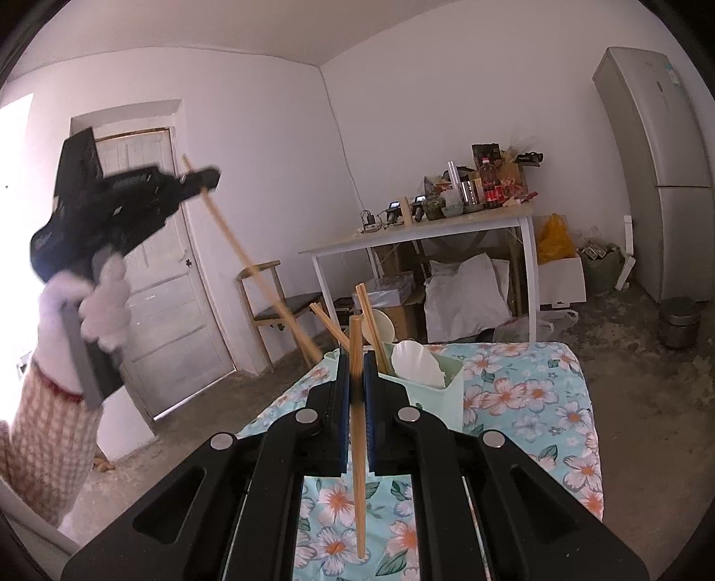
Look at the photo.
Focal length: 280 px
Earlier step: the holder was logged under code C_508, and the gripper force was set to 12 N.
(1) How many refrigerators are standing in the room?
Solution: One
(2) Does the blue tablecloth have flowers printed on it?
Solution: Yes, the blue tablecloth has flowers printed on it.
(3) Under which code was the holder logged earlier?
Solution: The holder was logged under code C_508.
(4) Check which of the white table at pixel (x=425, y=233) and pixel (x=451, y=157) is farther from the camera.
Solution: pixel (x=451, y=157)
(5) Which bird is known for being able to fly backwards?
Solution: The hummingbird
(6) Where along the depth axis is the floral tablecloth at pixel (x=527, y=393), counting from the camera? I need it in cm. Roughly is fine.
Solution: 33
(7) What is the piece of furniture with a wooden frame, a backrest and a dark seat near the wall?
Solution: A wooden chair
